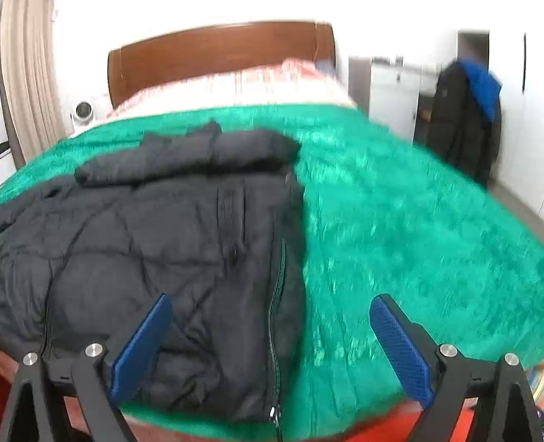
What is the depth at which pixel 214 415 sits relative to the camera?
0.143m

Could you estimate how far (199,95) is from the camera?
158.5 centimetres

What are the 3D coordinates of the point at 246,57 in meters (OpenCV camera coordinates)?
(-0.214, -1.390, 1.890)

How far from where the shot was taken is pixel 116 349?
6.6cm

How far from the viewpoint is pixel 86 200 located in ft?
1.155

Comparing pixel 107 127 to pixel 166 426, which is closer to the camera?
pixel 166 426

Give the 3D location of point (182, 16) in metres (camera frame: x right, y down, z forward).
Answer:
(-0.790, -1.831, 1.685)

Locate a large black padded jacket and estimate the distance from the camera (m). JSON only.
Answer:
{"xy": [166, 254], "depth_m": 0.239}

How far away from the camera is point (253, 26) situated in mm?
1768

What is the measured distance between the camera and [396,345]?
8.2 cm

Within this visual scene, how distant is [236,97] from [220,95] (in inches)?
5.74

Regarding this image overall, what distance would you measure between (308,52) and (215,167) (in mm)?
2090

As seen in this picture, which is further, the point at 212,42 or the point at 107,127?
the point at 212,42

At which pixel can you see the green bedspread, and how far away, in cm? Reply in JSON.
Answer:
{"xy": [412, 228], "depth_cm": 34.8}

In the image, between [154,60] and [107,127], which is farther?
[154,60]

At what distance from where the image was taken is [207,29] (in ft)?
5.704

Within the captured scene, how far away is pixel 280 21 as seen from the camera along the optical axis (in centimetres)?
176.7

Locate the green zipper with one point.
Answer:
(282, 269)

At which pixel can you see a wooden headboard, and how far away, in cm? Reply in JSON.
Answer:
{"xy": [220, 57], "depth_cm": 186.8}

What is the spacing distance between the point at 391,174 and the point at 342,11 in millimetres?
2288

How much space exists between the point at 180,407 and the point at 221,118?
1.043 metres
